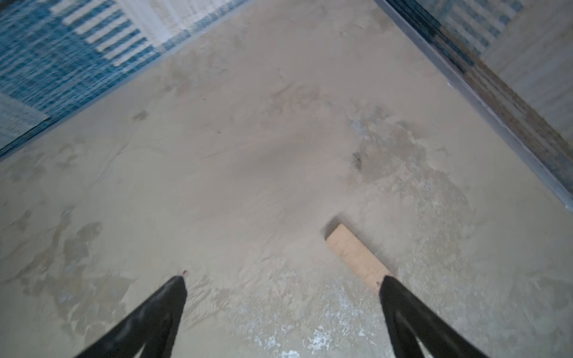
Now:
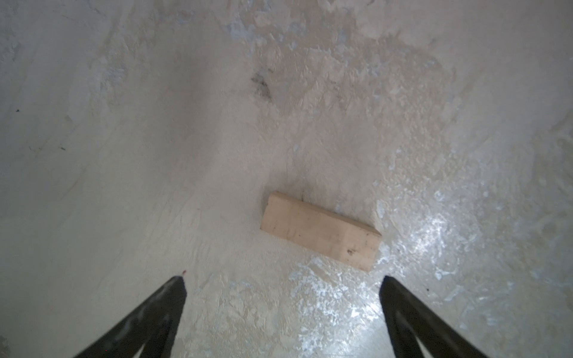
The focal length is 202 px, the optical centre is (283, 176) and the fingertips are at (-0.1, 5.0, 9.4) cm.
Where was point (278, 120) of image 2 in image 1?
[359, 183]
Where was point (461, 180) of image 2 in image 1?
[462, 277]
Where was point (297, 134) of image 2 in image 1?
[368, 197]
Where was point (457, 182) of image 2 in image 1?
[459, 277]
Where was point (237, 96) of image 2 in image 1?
[340, 158]
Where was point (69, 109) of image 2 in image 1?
[235, 114]
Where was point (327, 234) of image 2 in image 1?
[368, 265]
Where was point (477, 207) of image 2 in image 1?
[468, 300]
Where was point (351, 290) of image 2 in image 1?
[365, 315]
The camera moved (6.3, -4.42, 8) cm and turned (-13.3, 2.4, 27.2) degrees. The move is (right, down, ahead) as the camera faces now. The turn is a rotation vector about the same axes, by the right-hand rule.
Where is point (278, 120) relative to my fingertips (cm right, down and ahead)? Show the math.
Match in image 1: (359, 183)
Lens distortion: small
With the camera's turn undone = (359, 183) rotated by (13.3, -2.4, -27.2) degrees = (336, 103)
Shift in x = 336 - 278 = 58 px
Pixels from centre = 336 - 283 = 53 px
Depth = (focal length * move right - pixels from centre * move ahead) / shift = (202 * 6.3 - 53 * 8) / 58 = (1272.6 - 424) / 58 = 848.6 / 58 = 14.6 cm
Right of the camera: about -0.4 cm
Down from the camera: about -3.8 cm
From the fingertips = (right, down, depth) - fingertips = (-0.4, -3.8, 14.6) - (-0.1, 5.0, 9.4) = (-0.3, -8.8, 5.2) cm
Would the fingertips close on that exact spot? no
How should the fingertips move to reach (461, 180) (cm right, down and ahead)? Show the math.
Match in image 1: (462, 277)
Lens distortion: small, but non-square pixels can throw off triangulation
Depth: about 12.9 cm
Right of the camera = (x - centre x) * depth / focal length = (461 - 283) * 12.9 / 202 = 11.4 cm
Down from the camera = (y - centre y) * depth / focal length = (180 - 176) * 12.9 / 202 = 0.3 cm
From the fingertips = (right, down, depth) - fingertips = (11.4, 0.3, 12.9) - (-0.1, 5.0, 9.4) = (11.5, -4.7, 3.5) cm
Would the fingertips close on that exact spot? no
